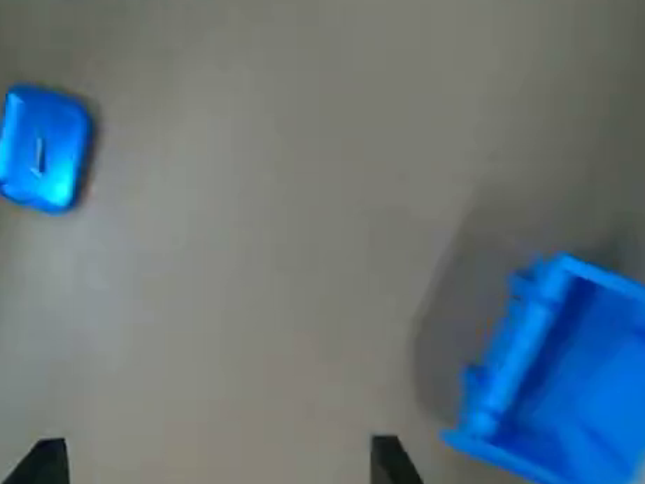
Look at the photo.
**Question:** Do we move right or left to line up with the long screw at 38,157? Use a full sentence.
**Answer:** To bring the tool in line with the long screw at 38,157, nudge it left.

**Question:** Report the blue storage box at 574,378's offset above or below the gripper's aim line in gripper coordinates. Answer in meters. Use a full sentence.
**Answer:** In the gripper's own frame, the vertical correction needed to align with the blue storage box at 574,378 is 0.082 meters down.

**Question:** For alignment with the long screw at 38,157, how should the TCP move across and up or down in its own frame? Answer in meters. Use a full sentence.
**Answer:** To center the long screw at 38,157 on the tool axis, the gripper moves 0.191 meters to the left and 0.102 meters up.

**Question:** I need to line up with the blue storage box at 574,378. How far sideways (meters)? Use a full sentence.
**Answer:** With respect to the gripper tips, the lateral displacement of the blue storage box at 574,378 is 0.271 meters to the right.

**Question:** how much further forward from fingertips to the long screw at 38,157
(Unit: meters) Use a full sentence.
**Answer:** Ignoring sideways offset, the long screw at 38,157 is ahead of the fingertips along the approach axis by 0.354 meters.

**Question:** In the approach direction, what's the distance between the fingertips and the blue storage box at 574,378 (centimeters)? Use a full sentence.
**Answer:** The forward distance from the fingertips along the approach axis to the blue storage box at 574,378 is 28.0 centimeters.

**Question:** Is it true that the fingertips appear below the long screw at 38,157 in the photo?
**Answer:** Yes.

